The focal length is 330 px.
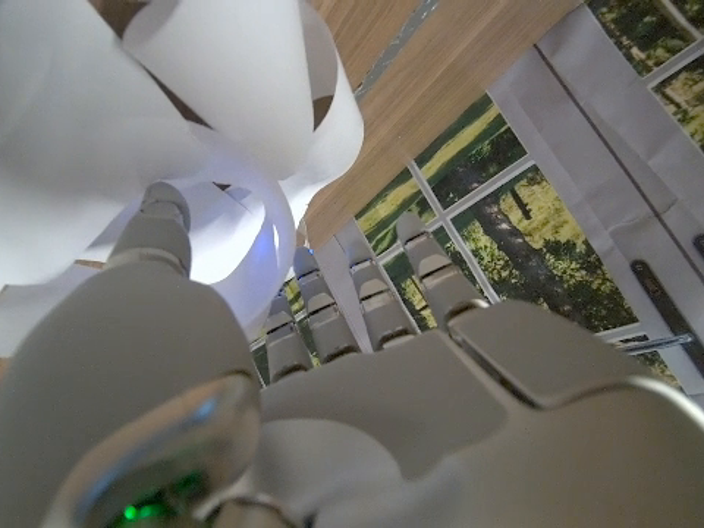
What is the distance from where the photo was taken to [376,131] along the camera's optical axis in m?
0.30

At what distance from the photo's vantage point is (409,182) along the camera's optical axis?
49.7cm

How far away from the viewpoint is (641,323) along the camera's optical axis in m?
0.39

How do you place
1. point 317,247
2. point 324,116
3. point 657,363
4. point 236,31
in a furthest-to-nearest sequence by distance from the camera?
point 317,247 → point 657,363 → point 324,116 → point 236,31

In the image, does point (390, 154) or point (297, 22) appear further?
point (390, 154)

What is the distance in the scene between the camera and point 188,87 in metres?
0.09

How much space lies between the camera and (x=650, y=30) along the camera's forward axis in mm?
362

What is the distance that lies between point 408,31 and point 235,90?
0.15 metres

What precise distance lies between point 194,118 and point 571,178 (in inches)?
16.63

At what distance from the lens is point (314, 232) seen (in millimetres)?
457

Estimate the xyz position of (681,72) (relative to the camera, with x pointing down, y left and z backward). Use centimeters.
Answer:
(-16.0, -29.4, -35.5)

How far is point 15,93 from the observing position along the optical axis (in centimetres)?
6.9

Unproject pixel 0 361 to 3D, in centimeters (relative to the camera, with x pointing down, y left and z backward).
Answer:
(6.1, 23.8, -18.4)

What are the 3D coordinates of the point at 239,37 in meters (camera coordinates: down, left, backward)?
(-0.053, 0.029, -0.080)

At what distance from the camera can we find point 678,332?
37.9 centimetres

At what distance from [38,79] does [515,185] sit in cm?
45.6

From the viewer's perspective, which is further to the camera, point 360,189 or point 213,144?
point 360,189

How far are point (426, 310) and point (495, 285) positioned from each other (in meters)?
0.10

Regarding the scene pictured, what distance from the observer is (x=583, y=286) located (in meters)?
0.42

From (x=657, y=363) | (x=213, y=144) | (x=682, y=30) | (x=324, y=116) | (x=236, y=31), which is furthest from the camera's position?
(x=657, y=363)

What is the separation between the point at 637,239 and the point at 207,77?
44.3cm

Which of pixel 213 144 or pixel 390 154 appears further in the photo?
pixel 390 154

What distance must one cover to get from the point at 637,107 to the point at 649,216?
0.10 m
